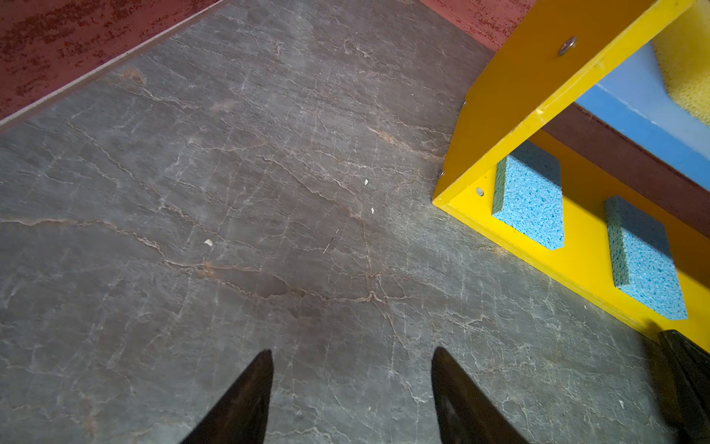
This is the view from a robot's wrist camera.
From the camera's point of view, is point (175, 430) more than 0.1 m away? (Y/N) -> Y
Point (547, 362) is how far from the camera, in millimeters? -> Roughly 227 mm.
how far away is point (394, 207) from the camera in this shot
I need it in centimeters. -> The camera is 24.5 cm from point (394, 207).
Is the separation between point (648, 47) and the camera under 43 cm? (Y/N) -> Y
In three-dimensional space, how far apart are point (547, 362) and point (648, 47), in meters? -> The distance is about 0.247 m.
